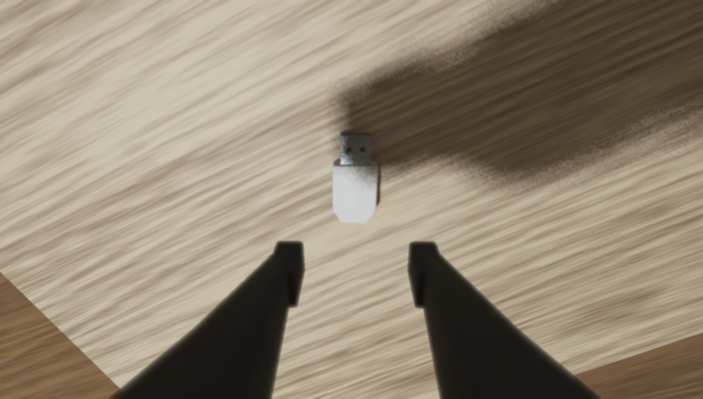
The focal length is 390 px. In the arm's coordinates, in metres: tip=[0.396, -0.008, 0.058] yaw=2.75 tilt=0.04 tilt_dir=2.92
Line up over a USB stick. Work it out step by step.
USB stick: pixel (354, 179)
Spot straight below the gripper: (351, 174)
Offset right in the image ≈ 0.001 m
Offset up in the image ≈ -0.003 m
Image right, in the arm's axes = (cos(yaw), sin(yaw)) = (cos(2.75), sin(2.75)) = (-0.924, 0.382)
Image up, in the arm's axes = (-sin(yaw), cos(yaw)) = (-0.382, -0.924)
Move = offset right × image right + offset up × image up = 0.001 × (-0.924, 0.382) + (-0.003) × (-0.382, -0.924) = (0.000, 0.003) m
New position = tip + move = (0.396, -0.008) + (0.000, 0.003) = (0.396, -0.005) m
Length of the move = √(0.000² + 0.003²) = 0.003 m
Lined up before moving (within 0.02 m)? 0.003 < 0.02, so yes
